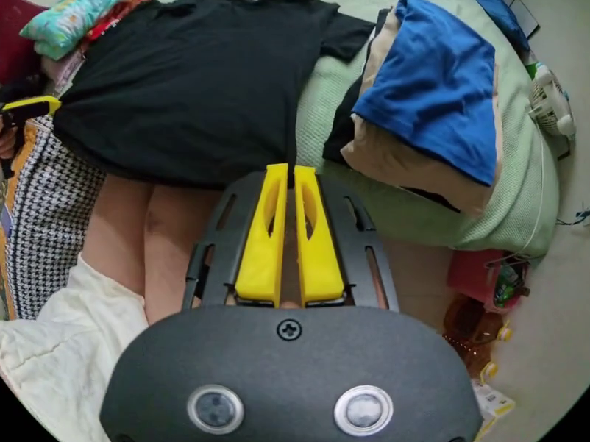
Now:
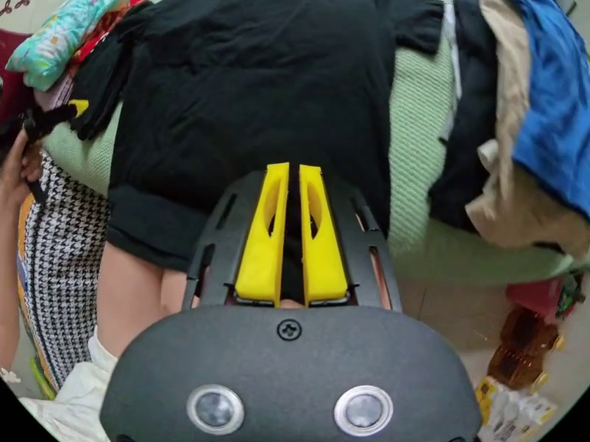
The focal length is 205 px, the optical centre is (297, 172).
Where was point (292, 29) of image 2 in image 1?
[256, 38]
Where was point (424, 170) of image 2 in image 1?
[321, 131]
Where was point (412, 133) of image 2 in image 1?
[318, 109]
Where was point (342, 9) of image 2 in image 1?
[294, 26]
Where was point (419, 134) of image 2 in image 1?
[323, 110]
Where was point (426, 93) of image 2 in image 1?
[335, 86]
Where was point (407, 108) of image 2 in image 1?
[319, 94]
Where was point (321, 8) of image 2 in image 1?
[280, 25]
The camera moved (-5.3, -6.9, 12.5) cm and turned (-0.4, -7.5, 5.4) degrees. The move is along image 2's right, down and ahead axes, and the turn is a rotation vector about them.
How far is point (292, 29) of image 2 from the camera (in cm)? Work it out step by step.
Match in image 1: (256, 38)
Lens distortion: too large to triangulate
Depth by eye ≈ 24.8 cm
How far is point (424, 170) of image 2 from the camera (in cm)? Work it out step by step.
Match in image 1: (321, 131)
Lens distortion: too large to triangulate
Depth by eye ≈ 18.0 cm
